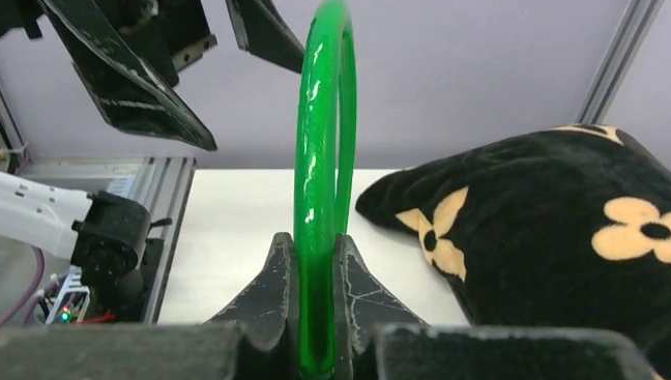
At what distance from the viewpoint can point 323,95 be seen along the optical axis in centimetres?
13.0

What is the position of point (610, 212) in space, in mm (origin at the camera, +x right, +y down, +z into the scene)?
(282, 23, 464)

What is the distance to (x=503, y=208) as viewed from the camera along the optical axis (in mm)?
531

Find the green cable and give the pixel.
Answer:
(323,148)

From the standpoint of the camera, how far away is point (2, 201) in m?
0.436

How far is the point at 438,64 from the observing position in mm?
750

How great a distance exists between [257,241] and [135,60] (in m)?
0.447

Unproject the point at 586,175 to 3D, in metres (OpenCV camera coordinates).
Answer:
(0.284, -0.016, 0.510)

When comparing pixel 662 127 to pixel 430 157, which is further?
pixel 430 157

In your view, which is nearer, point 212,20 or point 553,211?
point 553,211

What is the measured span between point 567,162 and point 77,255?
1.861 ft

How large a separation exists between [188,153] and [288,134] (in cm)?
18.7

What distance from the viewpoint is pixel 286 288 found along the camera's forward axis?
0.314ft

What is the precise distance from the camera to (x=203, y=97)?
747 millimetres

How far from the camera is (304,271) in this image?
0.106 metres

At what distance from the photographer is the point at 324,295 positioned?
0.303 feet

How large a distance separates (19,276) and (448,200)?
58.3cm

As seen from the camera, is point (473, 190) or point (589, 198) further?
point (473, 190)
